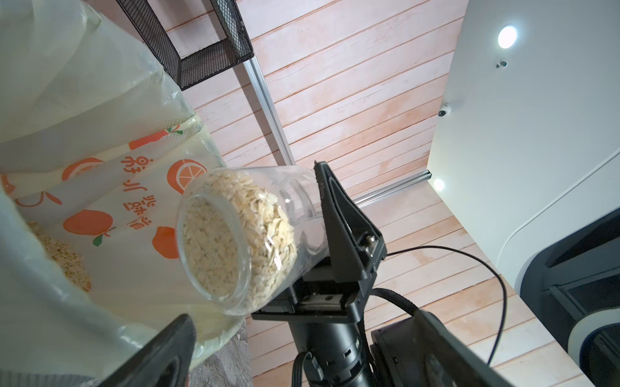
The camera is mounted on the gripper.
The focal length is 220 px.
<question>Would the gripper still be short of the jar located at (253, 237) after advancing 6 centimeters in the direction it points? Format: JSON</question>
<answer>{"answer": false}</answer>
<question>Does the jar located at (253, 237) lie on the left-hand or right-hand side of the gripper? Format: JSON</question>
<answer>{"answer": "left"}</answer>
